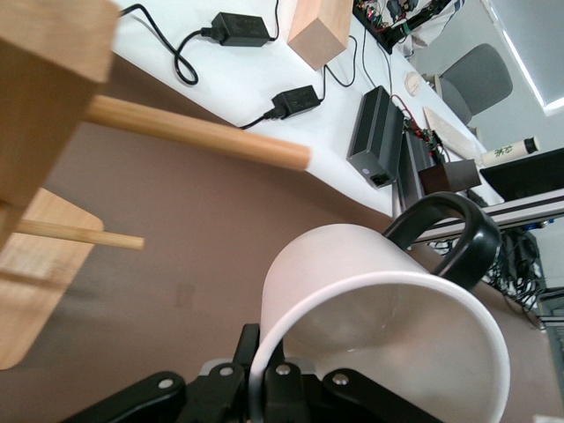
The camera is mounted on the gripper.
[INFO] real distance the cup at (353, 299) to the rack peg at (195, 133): 13 centimeters
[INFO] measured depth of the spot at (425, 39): 140 centimeters
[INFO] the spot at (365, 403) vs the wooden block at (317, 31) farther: the wooden block at (317, 31)
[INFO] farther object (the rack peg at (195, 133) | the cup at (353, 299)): the cup
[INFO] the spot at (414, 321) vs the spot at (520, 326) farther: the spot at (520, 326)
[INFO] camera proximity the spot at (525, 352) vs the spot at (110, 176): the spot at (110, 176)
